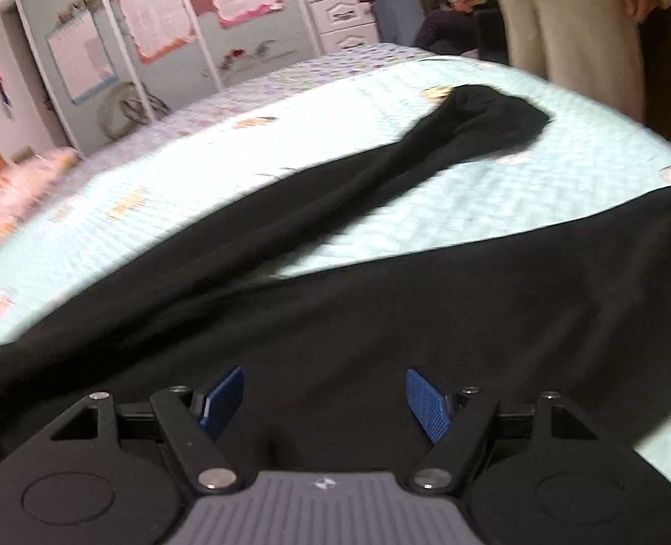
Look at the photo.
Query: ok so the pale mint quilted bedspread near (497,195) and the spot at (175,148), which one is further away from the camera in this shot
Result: The spot at (175,148) is further away.
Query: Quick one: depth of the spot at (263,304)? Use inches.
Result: Roughly 9.8in from the viewpoint.
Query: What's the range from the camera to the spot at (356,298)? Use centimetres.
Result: I'd say 22.7cm.
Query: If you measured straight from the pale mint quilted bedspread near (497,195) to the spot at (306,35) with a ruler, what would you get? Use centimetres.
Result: My estimate is 245.8cm.
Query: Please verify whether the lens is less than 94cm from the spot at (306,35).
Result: No.
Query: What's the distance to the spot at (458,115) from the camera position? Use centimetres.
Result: I'd say 39.6cm.
